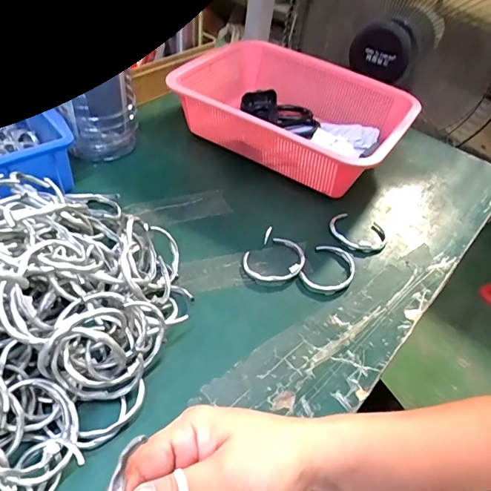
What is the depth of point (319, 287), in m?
0.449
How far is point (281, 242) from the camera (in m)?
0.446
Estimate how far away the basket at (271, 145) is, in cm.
58.9
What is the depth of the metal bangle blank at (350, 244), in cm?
49.4
